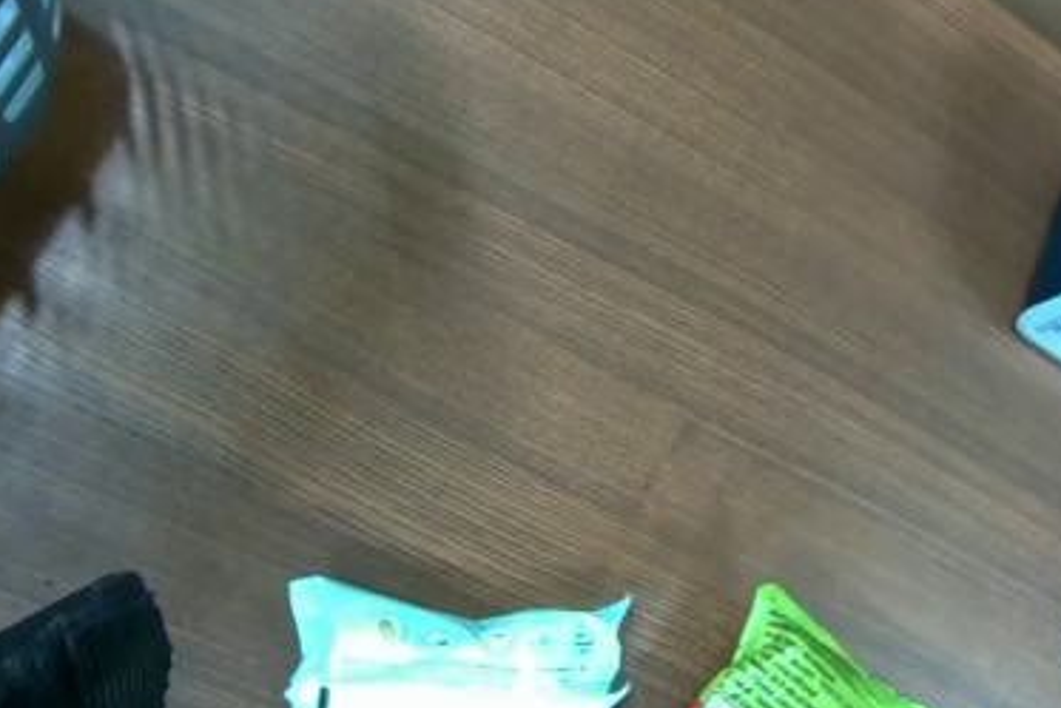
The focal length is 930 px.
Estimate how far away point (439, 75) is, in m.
0.39
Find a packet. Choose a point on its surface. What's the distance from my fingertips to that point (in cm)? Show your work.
Where the fingertips would meet: pixel (620, 622), depth: about 9.5 cm
Packet: pixel (450, 706), depth: about 31.2 cm
Ahead = object depth - fingertip depth = 31.2 - 9.5 = 21.7 cm
Right of the fingertips: about -6.0 cm
Down from the fingertips: about 10.6 cm
Distance = sqrt(ahead^2 + right^2 + down^2) = sqrt(21.7^2 + (-6.0)^2 + 10.6^2) = 24.9 cm
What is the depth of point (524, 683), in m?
0.32
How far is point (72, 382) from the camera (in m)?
0.32
